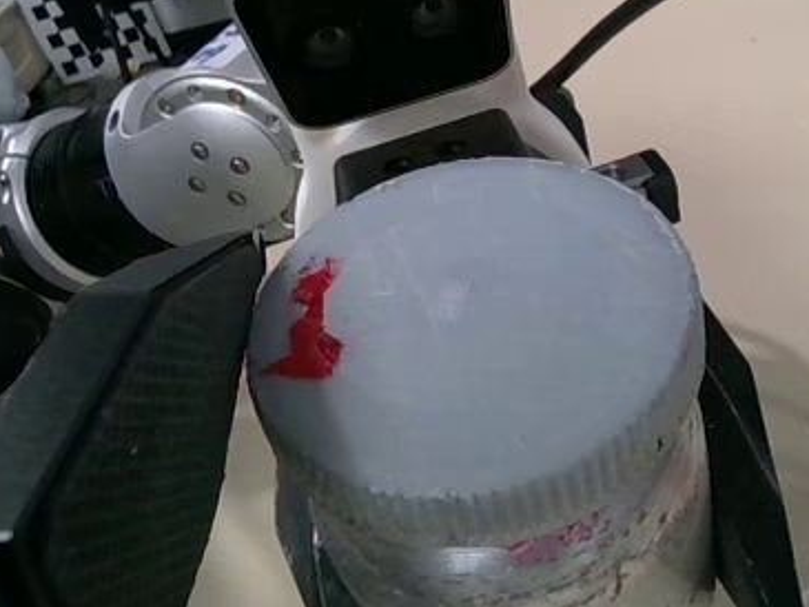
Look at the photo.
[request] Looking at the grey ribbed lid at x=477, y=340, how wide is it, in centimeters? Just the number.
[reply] 4.5
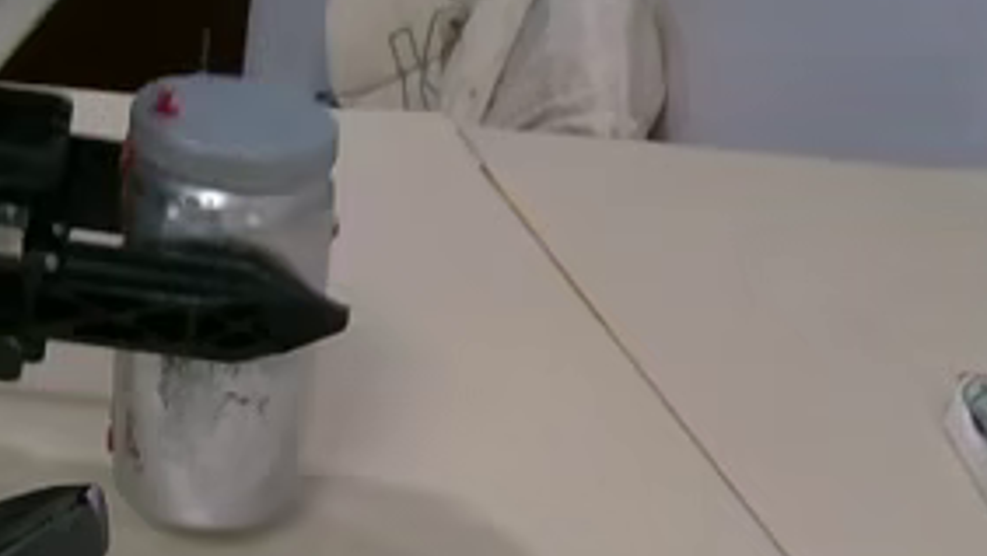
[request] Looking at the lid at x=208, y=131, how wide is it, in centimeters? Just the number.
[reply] 5.1
